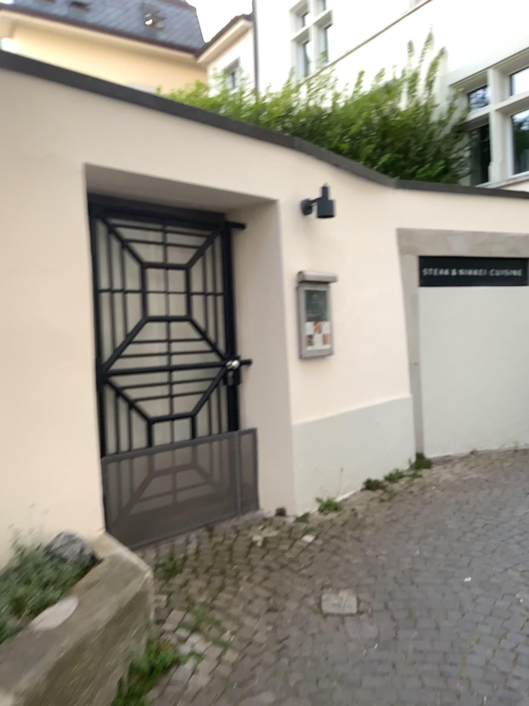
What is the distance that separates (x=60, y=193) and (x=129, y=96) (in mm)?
713

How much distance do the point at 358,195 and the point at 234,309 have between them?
153 centimetres

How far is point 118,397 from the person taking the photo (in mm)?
3539

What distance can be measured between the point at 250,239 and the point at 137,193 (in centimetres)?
90

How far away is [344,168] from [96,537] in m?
3.33

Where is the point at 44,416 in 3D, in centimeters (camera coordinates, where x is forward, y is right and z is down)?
(272, -102, 30)

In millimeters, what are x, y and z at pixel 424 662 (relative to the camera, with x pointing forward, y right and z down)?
(2402, 642, 1257)

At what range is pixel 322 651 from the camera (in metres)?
2.49

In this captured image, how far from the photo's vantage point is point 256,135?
3.80m

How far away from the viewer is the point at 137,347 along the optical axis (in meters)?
3.66

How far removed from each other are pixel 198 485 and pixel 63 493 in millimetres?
1186

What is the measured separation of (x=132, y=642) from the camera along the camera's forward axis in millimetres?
2260

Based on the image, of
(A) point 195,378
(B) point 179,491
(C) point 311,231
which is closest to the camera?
(B) point 179,491

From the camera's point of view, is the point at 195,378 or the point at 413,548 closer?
the point at 413,548

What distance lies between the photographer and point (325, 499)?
419 cm

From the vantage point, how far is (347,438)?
4453mm

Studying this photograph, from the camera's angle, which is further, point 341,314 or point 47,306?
point 341,314

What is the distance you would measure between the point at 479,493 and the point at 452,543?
39.1 inches

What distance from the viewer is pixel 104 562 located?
2484 mm

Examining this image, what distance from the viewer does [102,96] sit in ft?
9.73

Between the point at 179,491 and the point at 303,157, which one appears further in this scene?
the point at 303,157

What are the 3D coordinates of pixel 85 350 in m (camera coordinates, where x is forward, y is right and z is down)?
(2.93, -0.89, 0.00)

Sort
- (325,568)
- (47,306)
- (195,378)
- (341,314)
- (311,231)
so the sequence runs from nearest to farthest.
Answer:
(47,306) < (325,568) < (195,378) < (311,231) < (341,314)
